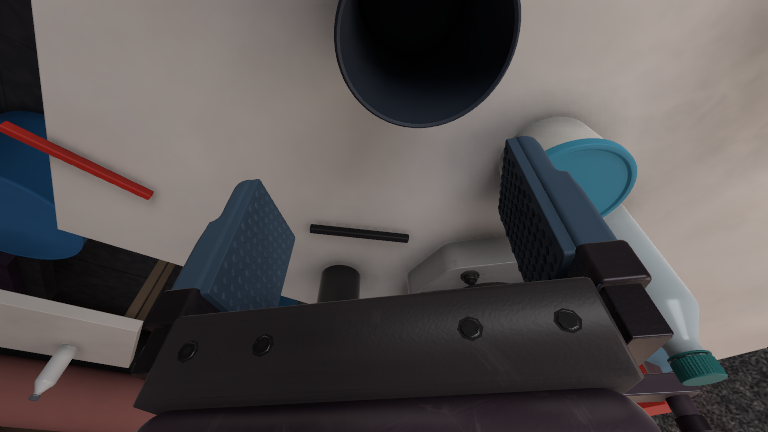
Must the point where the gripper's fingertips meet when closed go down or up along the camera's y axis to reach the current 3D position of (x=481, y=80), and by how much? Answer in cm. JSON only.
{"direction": "up", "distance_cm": 6.9}

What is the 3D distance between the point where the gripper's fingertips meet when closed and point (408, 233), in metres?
0.30

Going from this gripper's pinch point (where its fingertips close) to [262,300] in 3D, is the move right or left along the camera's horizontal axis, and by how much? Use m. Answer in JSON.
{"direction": "left", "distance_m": 0.045}

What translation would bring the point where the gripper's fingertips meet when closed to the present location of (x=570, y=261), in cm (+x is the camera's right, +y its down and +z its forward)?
(4.6, 2.0, -5.4)

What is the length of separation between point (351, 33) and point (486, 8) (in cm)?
8.3

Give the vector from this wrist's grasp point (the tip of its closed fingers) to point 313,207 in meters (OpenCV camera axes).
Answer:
(-0.090, -0.002, 0.262)

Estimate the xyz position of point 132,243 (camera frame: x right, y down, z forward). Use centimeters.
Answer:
(-36.2, 4.0, 44.5)

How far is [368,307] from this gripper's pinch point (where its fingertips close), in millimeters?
70

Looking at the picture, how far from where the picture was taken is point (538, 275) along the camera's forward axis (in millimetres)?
93

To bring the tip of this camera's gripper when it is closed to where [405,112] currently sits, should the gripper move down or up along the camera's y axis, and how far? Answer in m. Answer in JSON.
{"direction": "up", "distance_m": 0.055}

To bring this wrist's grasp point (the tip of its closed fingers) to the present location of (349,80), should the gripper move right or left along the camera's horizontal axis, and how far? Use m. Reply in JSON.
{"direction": "left", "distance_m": 0.019}

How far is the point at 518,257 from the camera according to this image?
0.374 ft

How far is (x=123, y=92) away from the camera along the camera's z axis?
0.939 ft

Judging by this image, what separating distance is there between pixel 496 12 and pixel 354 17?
9.4cm

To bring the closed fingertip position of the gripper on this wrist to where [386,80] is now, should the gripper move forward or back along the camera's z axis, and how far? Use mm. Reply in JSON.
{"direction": "forward", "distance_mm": 82}

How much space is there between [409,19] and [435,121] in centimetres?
11.2

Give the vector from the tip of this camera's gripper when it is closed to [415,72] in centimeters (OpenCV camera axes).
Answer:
(2.3, -9.9, 10.2)

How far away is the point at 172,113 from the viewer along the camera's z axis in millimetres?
301

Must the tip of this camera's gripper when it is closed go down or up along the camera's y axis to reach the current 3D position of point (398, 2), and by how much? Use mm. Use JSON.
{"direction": "up", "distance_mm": 151}

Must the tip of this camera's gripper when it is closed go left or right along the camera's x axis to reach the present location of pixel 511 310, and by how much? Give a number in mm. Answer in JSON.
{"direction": "right", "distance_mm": 25}
